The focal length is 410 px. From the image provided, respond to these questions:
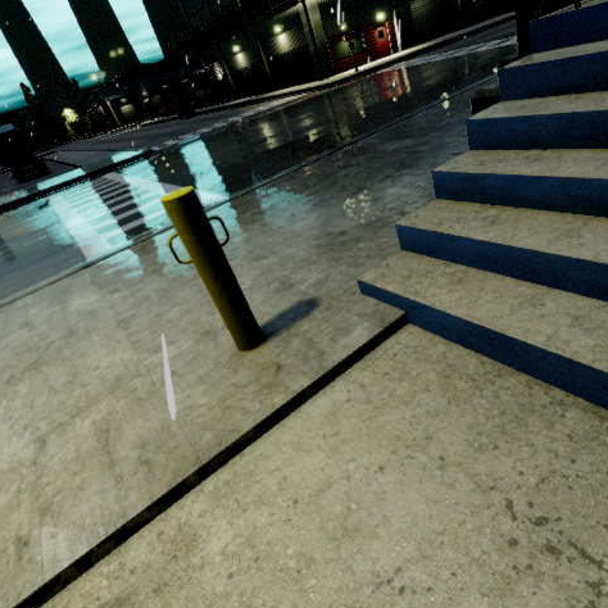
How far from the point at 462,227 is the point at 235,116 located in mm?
28285

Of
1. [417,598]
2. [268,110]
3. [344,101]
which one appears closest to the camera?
[417,598]

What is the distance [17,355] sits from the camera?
14.4ft

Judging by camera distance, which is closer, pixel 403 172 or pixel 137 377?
pixel 137 377

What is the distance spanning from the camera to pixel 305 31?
95.0 ft

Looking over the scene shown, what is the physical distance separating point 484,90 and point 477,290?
3177 millimetres

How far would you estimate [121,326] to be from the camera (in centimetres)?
420

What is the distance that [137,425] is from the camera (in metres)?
2.80

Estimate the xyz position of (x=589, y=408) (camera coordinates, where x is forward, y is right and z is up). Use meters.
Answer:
(1.87, 1.39, -0.51)

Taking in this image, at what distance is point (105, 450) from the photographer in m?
2.69

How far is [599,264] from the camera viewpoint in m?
2.00

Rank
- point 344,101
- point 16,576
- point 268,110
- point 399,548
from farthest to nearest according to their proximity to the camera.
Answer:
point 268,110, point 344,101, point 16,576, point 399,548

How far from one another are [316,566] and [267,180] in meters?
6.74

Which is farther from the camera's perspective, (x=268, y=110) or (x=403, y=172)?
(x=268, y=110)

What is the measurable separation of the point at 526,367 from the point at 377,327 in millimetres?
985

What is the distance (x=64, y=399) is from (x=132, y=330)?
0.86 meters

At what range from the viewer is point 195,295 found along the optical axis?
4258mm

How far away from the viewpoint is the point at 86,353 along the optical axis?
395cm

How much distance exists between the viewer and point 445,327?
8.39ft

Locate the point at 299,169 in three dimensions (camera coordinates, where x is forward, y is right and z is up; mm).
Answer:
(7577, -46, 2483)

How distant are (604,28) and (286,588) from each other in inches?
171

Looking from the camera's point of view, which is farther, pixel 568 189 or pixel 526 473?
pixel 568 189

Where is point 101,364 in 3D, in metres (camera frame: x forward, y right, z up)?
(3.66, -1.68, -0.51)
